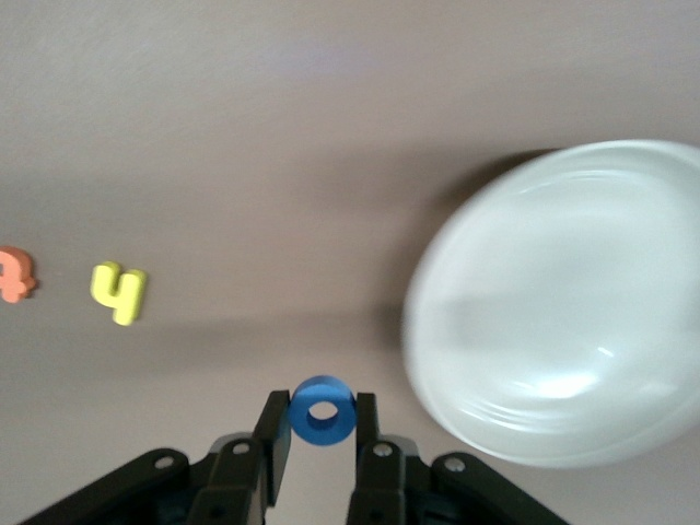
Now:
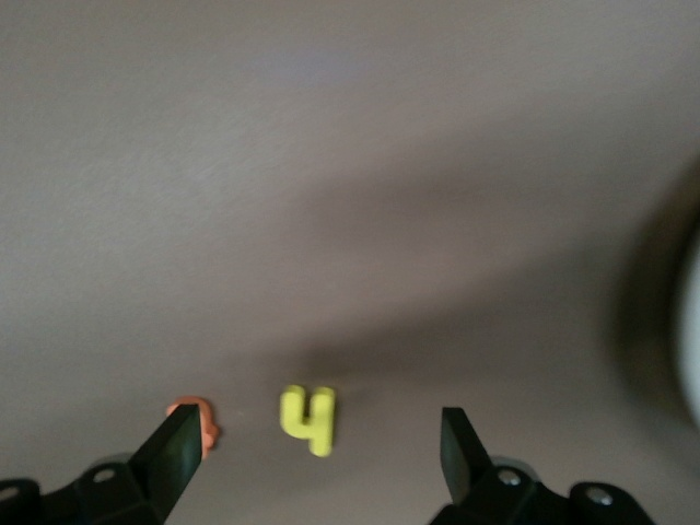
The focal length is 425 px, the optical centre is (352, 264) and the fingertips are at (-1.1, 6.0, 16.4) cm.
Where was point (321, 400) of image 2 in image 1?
[132, 280]
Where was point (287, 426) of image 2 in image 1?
[95, 293]
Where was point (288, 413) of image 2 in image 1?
[98, 283]
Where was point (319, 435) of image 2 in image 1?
[124, 307]
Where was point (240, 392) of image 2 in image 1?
[62, 254]
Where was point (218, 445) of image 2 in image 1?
[32, 295]
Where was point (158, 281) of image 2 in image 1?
out of view
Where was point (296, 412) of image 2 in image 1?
[107, 284]
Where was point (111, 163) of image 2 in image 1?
out of view
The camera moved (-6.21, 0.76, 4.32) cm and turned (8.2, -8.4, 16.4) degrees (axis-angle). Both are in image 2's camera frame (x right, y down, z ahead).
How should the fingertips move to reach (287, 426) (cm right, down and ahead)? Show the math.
In image 1: (95, 293)
Lens distortion: small
Without the rotation = (95, 293) rotated by (-8.2, 8.4, -16.4) degrees = (192, 411)
Shift in x = 192 − 287 = -95 px
Pixels from centre = 192 − 352 = -160 px
Depth = (focal length × move right − pixels from centre × move ahead) ÷ shift = (425 × (-6.21) − (-160) × 4.32) ÷ (-95) = (-2639.25 − (-691.2)) ÷ (-95) = -1948.05 ÷ (-95) = 20.5 cm
Right of the camera = (x − centre x) × depth ÷ focal length = (287 − 352) × 20.5 ÷ 425 = -3.1 cm
Down from the camera = (y − centre y) × depth ÷ focal length = (426 − 264) × 20.5 ÷ 425 = 7.8 cm
Offset = (right, down, depth) − fingertips = (-3.1, 7.8, 20.5) − (-1.1, 6.0, 16.4) = (-2.0, 1.8, 4.1) cm
If I closed now, would that point be between the fingertips? no
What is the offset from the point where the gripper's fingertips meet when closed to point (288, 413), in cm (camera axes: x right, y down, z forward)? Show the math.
In image 1: (98, 283)
Lens distortion: small
Without the rotation = (98, 283) rotated by (-8.2, 8.4, -16.4) degrees = (193, 400)
Shift in x = 193 − 288 = -95 px
Pixels from centre = 193 − 352 = -159 px
Depth = (focal length × move right − pixels from centre × move ahead) ÷ shift = (425 × (-6.21) − (-159) × 4.32) ÷ (-95) = (-2639.25 − (-686.88)) ÷ (-95) = -1952.37 ÷ (-95) = 20.6 cm
Right of the camera = (x − centre x) × depth ÷ focal length = (288 − 352) × 20.6 ÷ 425 = -3.1 cm
Down from the camera = (y − centre y) × depth ÷ focal length = (413 − 264) × 20.6 ÷ 425 = 7.2 cm
Offset = (right, down, depth) − fingertips = (-3.1, 7.2, 20.6) − (-1.1, 6.0, 16.4) = (-2.0, 1.2, 4.2) cm
If I closed now, would that point be between the fingertips? no
